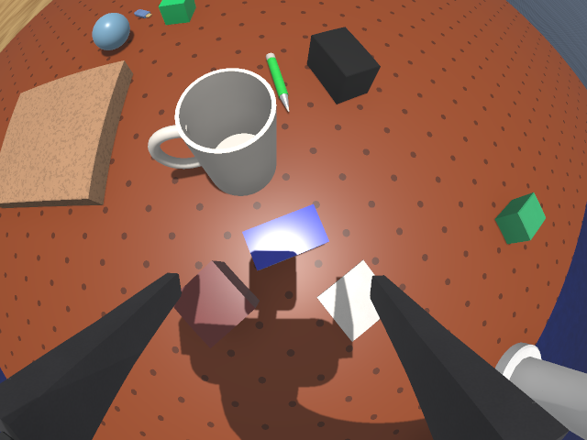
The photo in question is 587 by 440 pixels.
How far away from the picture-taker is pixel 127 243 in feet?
0.80

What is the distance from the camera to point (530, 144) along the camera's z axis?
298 millimetres

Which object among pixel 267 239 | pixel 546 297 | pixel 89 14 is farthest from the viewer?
pixel 89 14

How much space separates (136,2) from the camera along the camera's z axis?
0.31 meters

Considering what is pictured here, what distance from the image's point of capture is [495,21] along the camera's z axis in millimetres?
353

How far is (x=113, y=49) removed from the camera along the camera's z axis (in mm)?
286

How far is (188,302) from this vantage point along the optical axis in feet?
0.63

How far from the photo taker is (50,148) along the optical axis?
22.5 cm

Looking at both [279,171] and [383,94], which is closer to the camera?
[279,171]

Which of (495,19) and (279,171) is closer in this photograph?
(279,171)

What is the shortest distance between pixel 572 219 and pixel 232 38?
0.58 metres

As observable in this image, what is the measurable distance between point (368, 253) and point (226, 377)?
0.18 m

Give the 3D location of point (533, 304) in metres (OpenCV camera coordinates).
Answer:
(0.321, 0.113, 0.256)

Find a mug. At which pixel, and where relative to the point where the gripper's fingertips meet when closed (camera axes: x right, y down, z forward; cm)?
(225, 124), offset (-5.2, -12.6, 9.1)

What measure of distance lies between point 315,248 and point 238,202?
3.35 inches

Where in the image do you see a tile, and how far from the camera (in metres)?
[351,302], 0.245 metres

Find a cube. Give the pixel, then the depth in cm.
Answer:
(215, 302), 19.4 cm

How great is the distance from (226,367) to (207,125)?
222 mm

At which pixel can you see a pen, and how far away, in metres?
[278,79], 0.272 metres

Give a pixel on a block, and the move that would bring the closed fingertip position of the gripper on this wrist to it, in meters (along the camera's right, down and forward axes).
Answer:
[285,236], offset (0.004, -0.023, 0.081)

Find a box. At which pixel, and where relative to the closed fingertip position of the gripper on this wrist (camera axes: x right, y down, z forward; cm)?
(341, 64), offset (5.8, -18.8, 8.8)

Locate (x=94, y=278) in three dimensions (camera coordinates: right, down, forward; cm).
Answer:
(-21.1, 6.2, 23.5)

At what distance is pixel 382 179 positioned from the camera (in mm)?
270
